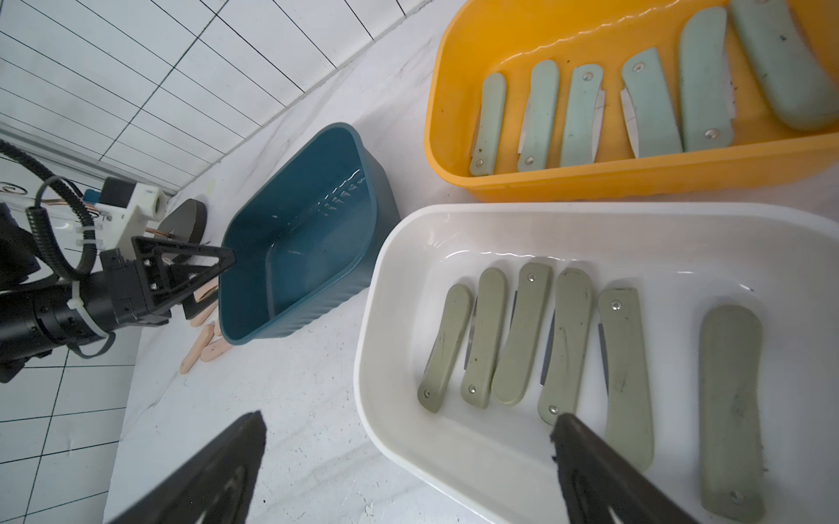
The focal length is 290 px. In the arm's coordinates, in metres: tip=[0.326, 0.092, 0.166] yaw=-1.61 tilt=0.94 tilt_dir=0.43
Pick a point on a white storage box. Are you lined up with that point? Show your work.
White storage box: at (590, 213)
Spot straight below the gripper: (513, 400)
Error right in the image ≈ 0.065 m
Error up in the image ≈ 0.096 m
Image right, in the arm's axes = (cos(yaw), sin(yaw)) = (cos(-1.61), sin(-1.61)) = (-0.039, -0.999)
Image up, in the arm's axes = (-sin(yaw), cos(yaw)) = (0.999, -0.039)
Move = error right × image right + error up × image up = 0.065 × (-0.039, -0.999) + 0.096 × (0.999, -0.039) = (0.093, -0.069) m
Goal = tip + move = (0.326, 0.092) + (0.093, -0.069) = (0.419, 0.023) m
Length of the move = √(0.093² + (-0.069)²) = 0.116 m
Lined up (within 0.02 m)? 0.116 ≥ 0.02, so no
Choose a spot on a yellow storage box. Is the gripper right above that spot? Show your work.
Yellow storage box: at (635, 177)
Spot straight below the gripper: (513, 400)
Error right in the image ≈ 0.090 m
Error up in the image ≈ 0.114 m
Image right, in the arm's axes = (cos(yaw), sin(yaw)) = (cos(-1.61), sin(-1.61)) = (-0.039, -0.999)
Image up, in the arm's axes = (-sin(yaw), cos(yaw)) = (0.999, -0.039)
Move = error right × image right + error up × image up = 0.090 × (-0.039, -0.999) + 0.114 × (0.999, -0.039) = (0.110, -0.094) m
Goal = tip + move = (0.326, 0.092) + (0.110, -0.094) = (0.436, -0.002) m
Length of the move = √(0.110² + (-0.094)²) = 0.145 m
Lined up (within 0.02 m)? 0.145 ≥ 0.02, so no
